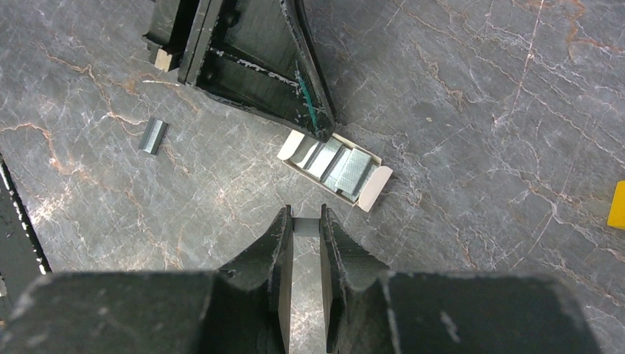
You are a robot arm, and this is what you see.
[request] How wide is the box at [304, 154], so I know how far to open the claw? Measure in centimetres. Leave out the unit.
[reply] 3.4
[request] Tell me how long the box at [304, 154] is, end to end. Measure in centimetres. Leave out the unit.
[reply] 6.5
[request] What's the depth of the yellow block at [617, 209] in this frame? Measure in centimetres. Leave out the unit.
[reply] 16.9
